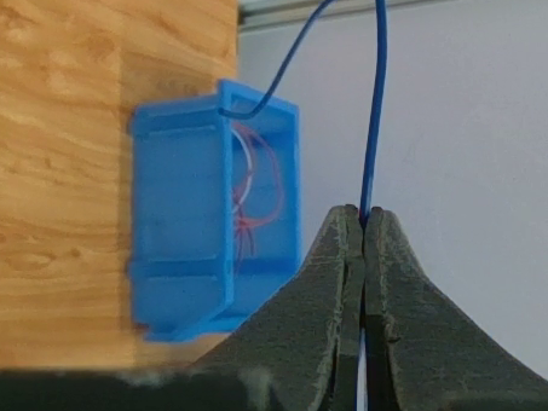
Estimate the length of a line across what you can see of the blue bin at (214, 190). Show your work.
Real size ~ 17.6 cm
Edges: (133, 212), (297, 208)
Apparent size = sqrt((297 - 133)**2 + (212 - 208)**2) = 164 px
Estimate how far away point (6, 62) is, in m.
0.626
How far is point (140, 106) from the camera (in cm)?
78.2
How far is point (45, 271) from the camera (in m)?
0.644
